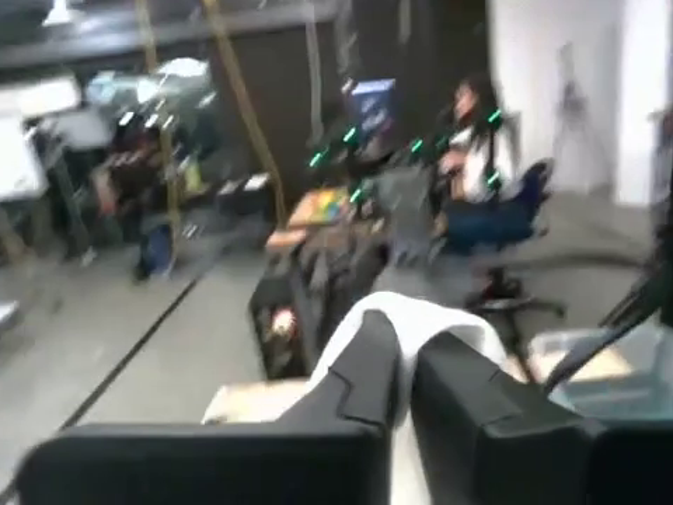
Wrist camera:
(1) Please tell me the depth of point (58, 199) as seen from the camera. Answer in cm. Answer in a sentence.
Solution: Measured from the camera, point (58, 199) is 500.3 cm away.
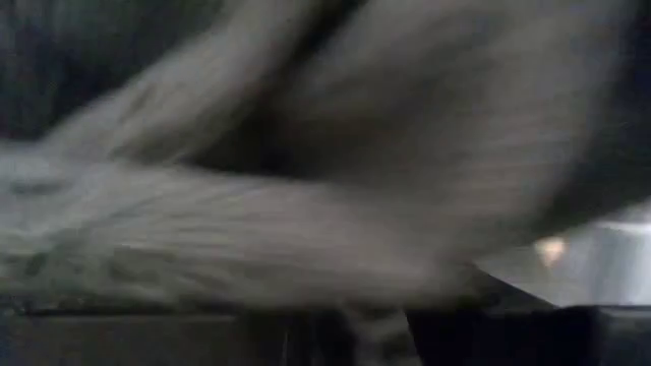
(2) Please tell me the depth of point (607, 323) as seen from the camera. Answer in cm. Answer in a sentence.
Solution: Measured from the camera, point (607, 323) is 3.6 cm away.
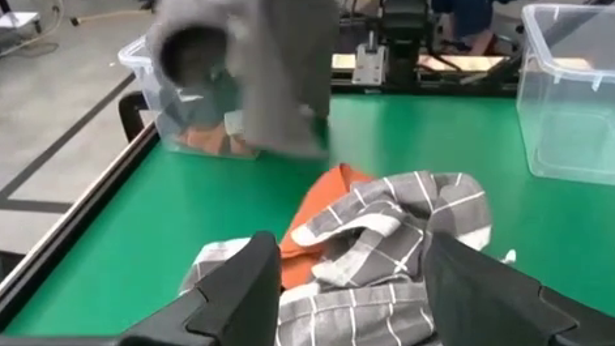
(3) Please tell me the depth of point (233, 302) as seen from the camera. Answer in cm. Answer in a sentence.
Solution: Measured from the camera, point (233, 302) is 6.8 cm away.
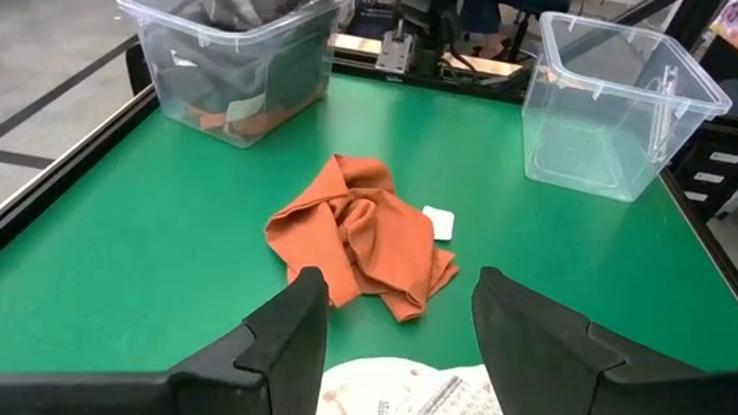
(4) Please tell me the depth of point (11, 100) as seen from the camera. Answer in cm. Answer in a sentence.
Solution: Measured from the camera, point (11, 100) is 209.2 cm away.
